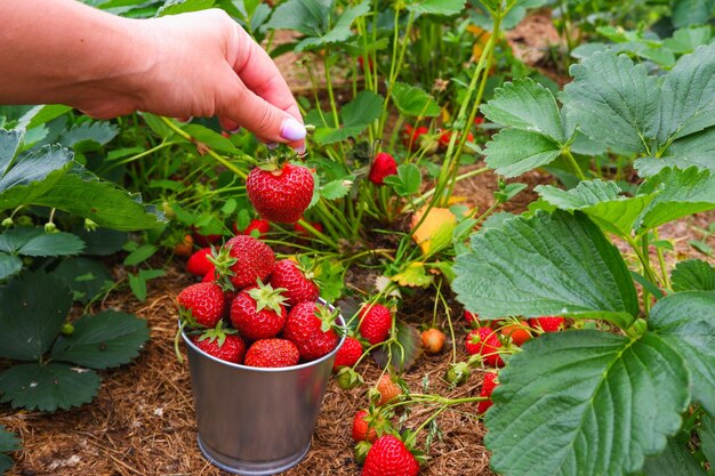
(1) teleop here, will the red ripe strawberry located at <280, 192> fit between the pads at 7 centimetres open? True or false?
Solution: True
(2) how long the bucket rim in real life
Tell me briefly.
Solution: It comes to about 8.7 centimetres.
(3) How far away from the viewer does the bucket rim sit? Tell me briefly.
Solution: Close to 65.1 centimetres.
